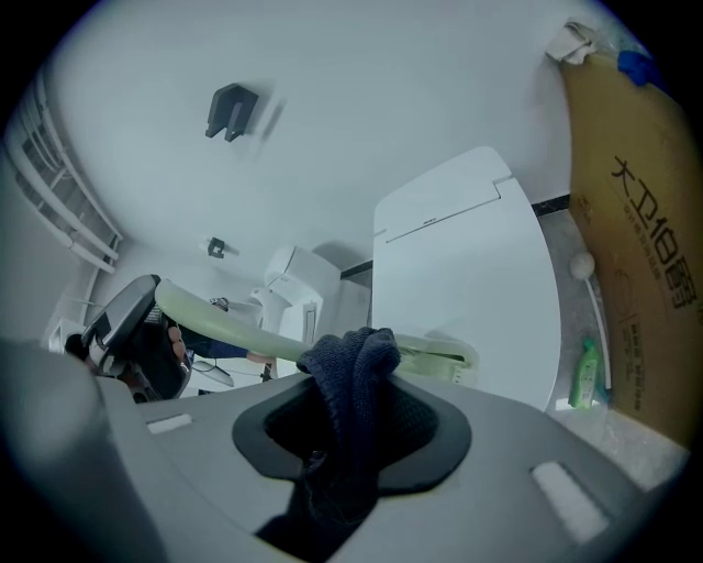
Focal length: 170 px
Operator: I need to know if the spot at pixel <421, 394> is closer than 30 mm to the camera.
A. Yes B. No
Robot: B
Operator: Compute the depth of the spot at pixel <296, 396> in camera coordinates.
A. 67 mm B. 101 mm C. 45 mm
Robot: A
Operator: The spot at pixel <445, 331> is how far from the camera?
A. 470 mm B. 280 mm C. 99 mm D. 167 mm
Robot: B
Operator: Assess if the spot at pixel <263, 367> is at a larger distance from the camera than the spot at pixel <283, 222>.
A. Yes B. No
Robot: A
